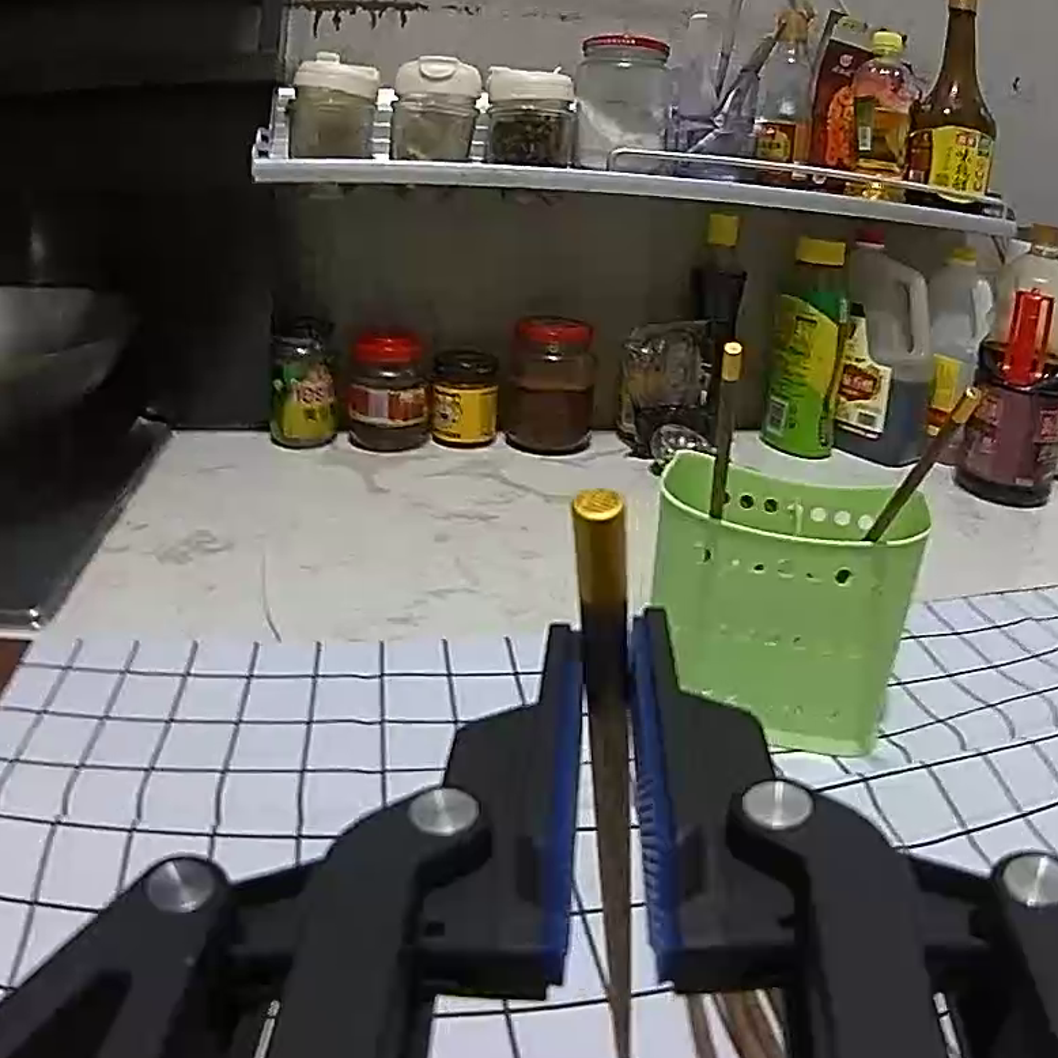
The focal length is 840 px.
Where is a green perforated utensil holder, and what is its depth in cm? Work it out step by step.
Position in the image: (783, 613)
Edges: (652, 583), (901, 628)
Size in the image = sqrt((901 - 652)**2 + (628 - 583)**2) = 253 px
True size ~ 13.1 cm
Distance from the camera = focal length * true size / size in the image = 840 * 13.1 / 253 = 43.5 cm
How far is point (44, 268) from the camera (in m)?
0.726
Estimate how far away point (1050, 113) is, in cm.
95.6
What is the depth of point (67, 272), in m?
0.736
